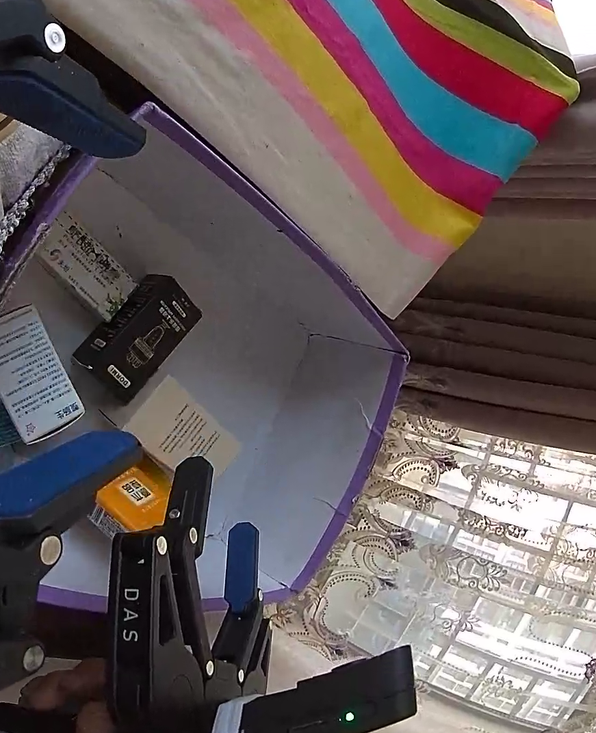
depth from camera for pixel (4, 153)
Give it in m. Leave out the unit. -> 0.116
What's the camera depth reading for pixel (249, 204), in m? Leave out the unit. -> 0.217
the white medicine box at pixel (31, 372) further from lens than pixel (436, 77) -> nope
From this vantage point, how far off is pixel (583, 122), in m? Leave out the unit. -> 0.332
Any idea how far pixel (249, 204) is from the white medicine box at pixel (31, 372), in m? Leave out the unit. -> 0.150
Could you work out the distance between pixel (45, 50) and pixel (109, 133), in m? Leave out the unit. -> 0.030
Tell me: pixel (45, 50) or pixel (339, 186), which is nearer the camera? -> pixel (45, 50)
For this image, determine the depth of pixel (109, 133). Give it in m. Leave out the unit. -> 0.082
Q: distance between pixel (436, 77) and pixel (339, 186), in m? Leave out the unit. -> 0.198
